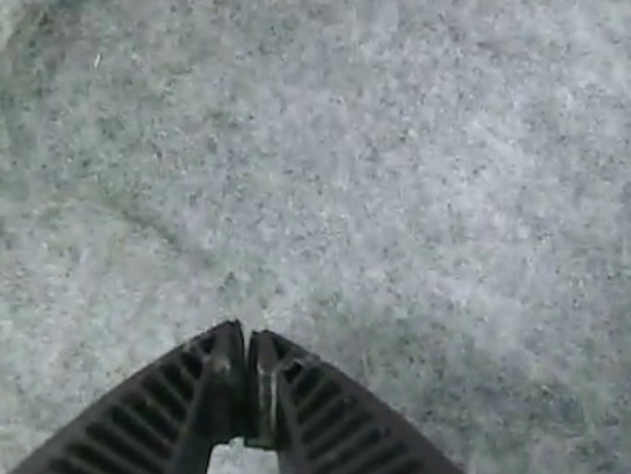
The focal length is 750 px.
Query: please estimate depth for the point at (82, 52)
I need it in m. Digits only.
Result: 0.175
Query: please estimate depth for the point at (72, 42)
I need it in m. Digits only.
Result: 0.175
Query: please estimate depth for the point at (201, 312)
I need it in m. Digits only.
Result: 0.159
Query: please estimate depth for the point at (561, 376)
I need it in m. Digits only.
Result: 0.160
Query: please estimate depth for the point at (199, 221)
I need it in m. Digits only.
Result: 0.165
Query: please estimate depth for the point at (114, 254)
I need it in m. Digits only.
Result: 0.162
